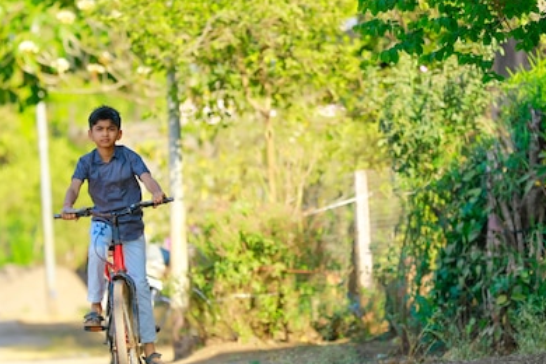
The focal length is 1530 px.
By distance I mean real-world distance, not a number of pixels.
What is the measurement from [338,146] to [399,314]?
16.2 ft

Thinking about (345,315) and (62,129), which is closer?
(345,315)

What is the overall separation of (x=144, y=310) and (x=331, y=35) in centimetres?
896

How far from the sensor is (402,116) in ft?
51.4

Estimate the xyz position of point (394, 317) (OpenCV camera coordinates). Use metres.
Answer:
(1.19, 1.32, 15.01)

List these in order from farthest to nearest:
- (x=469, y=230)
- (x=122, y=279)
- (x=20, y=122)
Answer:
1. (x=20, y=122)
2. (x=469, y=230)
3. (x=122, y=279)

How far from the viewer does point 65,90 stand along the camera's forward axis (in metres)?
22.6

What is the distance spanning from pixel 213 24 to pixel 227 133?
3634mm

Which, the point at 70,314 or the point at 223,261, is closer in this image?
the point at 223,261

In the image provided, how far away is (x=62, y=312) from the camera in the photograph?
44.4m

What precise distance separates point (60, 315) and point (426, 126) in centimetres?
2841

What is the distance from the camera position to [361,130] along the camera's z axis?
20068 millimetres

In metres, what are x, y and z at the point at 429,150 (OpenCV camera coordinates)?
(1.59, -0.32, 15.60)

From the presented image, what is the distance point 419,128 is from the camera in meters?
15.5

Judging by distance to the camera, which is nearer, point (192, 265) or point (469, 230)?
point (469, 230)

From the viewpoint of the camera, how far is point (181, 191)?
20050mm

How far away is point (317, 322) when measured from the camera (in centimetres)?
1795

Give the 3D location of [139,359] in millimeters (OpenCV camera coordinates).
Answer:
(-914, 1211, 10475)

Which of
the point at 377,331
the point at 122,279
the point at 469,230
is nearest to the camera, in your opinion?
the point at 122,279

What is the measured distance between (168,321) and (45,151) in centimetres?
2372

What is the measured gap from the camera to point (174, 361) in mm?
18310

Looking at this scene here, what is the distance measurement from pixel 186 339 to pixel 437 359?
235 inches

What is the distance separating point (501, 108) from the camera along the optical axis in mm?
13588
